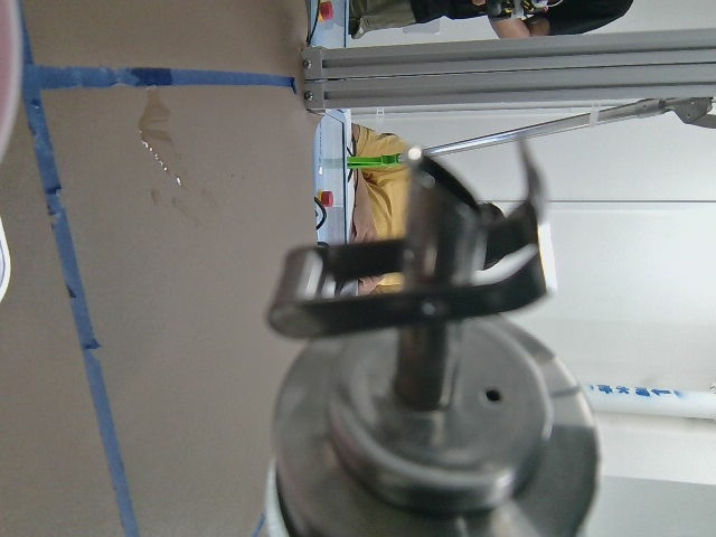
Which has the larger distance to the camera, the spot at column 467, row 445 or the spot at column 50, row 54?
the spot at column 50, row 54
Work out which of the spot at column 402, row 278 and the spot at column 178, row 83 is closer to the camera.
the spot at column 402, row 278
Report the point-to-point distance between the spot at column 87, row 506 and the spot at column 50, row 54. (in metres) Round it.
0.22 m
What's the distance to the spot at column 275, row 170 from the camera position (metres)? Round it.
0.51 m
Camera distance of the spot at column 87, row 506 (metres)? Round it.
0.26 m
please estimate depth for the spot at column 172, row 186
(in metres) Round it.
0.33 m
